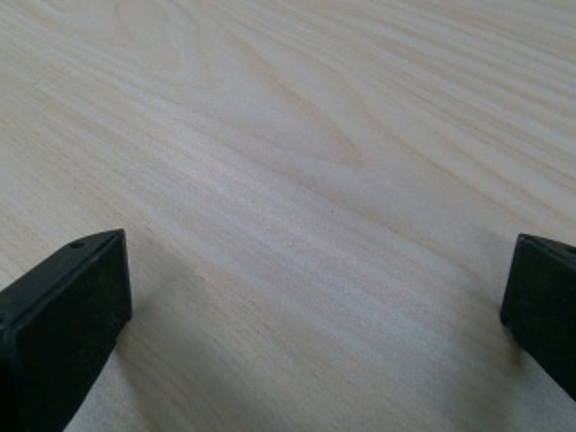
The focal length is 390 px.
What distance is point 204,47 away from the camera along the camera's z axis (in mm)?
144

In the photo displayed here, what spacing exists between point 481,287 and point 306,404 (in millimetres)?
54

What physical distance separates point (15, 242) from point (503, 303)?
0.438ft

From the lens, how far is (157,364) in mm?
95

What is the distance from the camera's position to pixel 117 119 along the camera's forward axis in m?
0.129

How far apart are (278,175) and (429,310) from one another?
0.057m

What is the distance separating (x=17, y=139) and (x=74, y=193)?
32 millimetres

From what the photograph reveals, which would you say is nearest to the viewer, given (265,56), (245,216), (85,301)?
(85,301)

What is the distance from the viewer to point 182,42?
0.145 m

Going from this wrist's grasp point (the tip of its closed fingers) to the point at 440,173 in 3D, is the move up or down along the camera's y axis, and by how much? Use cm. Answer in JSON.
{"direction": "up", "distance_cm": 1.9}

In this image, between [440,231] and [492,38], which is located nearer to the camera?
[440,231]

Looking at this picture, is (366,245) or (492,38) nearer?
(366,245)

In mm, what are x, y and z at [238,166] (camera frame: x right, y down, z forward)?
(-15, -15, 121)

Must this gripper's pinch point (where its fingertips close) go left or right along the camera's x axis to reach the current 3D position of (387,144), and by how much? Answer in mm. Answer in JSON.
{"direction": "right", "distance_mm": 26}

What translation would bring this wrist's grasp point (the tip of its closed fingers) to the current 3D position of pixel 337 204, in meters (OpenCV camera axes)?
(0.009, -0.010, 0.002)

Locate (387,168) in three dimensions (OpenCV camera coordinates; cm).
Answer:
(3.0, -1.5, 12.0)

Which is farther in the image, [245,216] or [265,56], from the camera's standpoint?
[265,56]

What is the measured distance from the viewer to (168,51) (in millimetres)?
143

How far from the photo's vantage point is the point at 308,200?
115 millimetres

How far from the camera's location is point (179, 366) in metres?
0.095

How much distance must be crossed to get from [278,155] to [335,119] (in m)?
0.024

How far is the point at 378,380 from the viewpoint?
9.4 centimetres

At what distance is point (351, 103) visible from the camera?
0.132m

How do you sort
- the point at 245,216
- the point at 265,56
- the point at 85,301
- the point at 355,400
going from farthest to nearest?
the point at 265,56 > the point at 245,216 > the point at 355,400 > the point at 85,301

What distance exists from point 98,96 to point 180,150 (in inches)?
1.55

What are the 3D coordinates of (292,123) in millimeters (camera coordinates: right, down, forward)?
(1, -30, 128)

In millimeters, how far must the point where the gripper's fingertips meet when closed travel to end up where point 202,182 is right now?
36
